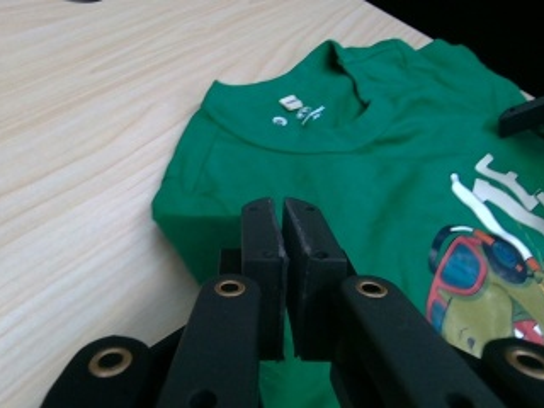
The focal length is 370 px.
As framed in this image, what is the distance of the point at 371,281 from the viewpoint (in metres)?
0.075

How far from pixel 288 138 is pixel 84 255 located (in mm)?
140

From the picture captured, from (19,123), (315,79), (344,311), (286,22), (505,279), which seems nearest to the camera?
(344,311)

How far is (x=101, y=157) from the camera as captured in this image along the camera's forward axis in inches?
7.68

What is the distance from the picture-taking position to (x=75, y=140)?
197 millimetres

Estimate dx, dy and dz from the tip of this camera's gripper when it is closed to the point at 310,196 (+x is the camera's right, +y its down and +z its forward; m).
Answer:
(0.021, -0.012, 0.103)

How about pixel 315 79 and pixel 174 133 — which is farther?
pixel 315 79

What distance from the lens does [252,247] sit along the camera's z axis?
0.280 ft

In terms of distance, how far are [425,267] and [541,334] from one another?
6.6 centimetres

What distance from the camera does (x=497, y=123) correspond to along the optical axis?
0.320 m

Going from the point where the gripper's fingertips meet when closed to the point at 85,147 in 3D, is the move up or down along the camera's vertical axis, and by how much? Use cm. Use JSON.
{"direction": "up", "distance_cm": 3.9}

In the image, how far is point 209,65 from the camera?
0.883ft

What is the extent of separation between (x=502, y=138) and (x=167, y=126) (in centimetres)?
26.3

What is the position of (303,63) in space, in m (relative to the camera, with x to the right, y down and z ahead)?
(0.024, -0.109, 0.290)

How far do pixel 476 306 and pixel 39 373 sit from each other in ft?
0.683

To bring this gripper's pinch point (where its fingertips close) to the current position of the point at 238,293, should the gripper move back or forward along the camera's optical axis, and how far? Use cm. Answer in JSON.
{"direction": "back", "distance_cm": 4.5}

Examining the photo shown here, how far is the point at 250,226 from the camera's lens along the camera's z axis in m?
0.096

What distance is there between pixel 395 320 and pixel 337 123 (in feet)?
0.713

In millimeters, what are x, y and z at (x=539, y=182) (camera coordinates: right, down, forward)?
(197, -16, 286)

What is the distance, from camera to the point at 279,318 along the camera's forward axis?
0.082 m

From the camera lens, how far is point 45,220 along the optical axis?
16.5cm

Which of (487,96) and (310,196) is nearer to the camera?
(310,196)

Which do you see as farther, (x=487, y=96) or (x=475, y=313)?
(x=487, y=96)

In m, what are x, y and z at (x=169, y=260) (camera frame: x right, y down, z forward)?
(-0.049, 0.027, 0.171)

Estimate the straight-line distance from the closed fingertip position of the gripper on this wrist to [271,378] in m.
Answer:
0.074

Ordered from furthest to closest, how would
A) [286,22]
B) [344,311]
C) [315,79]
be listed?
[286,22], [315,79], [344,311]
